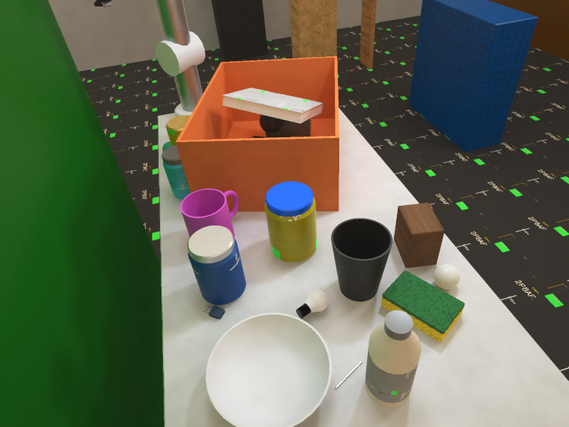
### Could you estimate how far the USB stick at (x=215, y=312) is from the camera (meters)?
0.635 m

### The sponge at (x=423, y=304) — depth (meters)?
0.587 m

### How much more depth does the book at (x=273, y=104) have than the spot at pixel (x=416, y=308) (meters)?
0.265 m

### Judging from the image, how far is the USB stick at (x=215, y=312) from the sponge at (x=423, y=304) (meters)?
0.321 m

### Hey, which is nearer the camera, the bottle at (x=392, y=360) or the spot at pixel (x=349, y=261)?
the bottle at (x=392, y=360)

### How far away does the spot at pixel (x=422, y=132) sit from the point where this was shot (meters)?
2.315 m

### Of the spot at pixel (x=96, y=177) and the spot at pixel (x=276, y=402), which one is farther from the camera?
the spot at pixel (x=96, y=177)

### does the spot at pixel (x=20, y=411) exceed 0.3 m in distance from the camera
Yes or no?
yes

